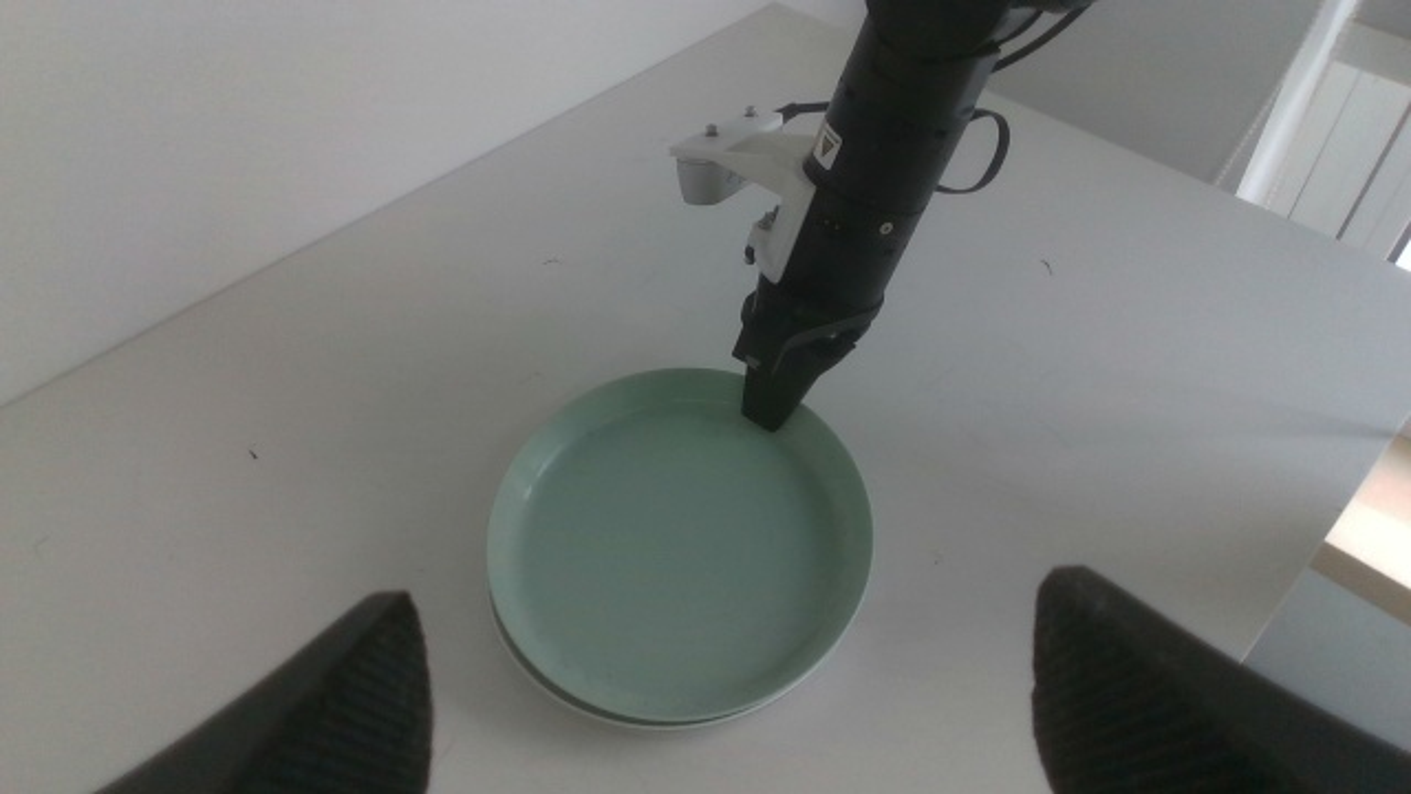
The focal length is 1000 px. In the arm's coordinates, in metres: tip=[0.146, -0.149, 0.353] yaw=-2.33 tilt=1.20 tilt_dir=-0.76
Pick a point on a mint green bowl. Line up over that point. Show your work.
Mint green bowl: at (673, 552)
Going straight down, the gripper lands: below the picture
Gap right in the picture ≈ -0.027 m
Gap up in the picture ≈ 0.260 m
Picture right, in the arm's axes = (cos(yaw), sin(yaw)) = (cos(-2.33), sin(-2.33)) = (-0.688, -0.725)
Picture up, in the arm's axes = (-sin(yaw), cos(yaw)) = (0.725, -0.688)
Move = gap right × picture right + gap up × picture up = -0.027 × (-0.688, -0.725) + 0.260 × (0.725, -0.688) = (0.207, -0.159) m
New position = tip + move = (0.146, -0.149) + (0.207, -0.159) = (0.353, -0.308) m
Length of the move = √(0.207² + (-0.159)²) = 0.261 m
Lined up already (within 0.02 m)? 0.261 ≥ 0.02, so no
